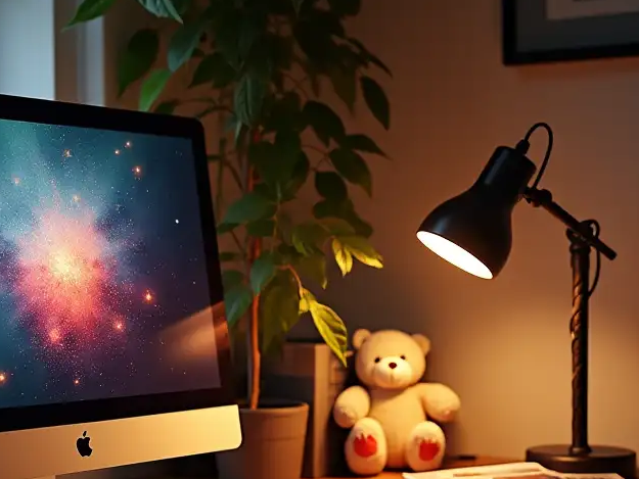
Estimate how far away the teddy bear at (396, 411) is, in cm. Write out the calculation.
Opposite edges: (368, 330), (368, 476)
Physical size ≈ 22.5 cm
Size in pixels = 476 − 330 = 146 px
Focal length ≈ 1390 px
Distance from the camera = focal length × physical size / size in pixels = 1390 × 22.5 / 146 = 214.2 cm
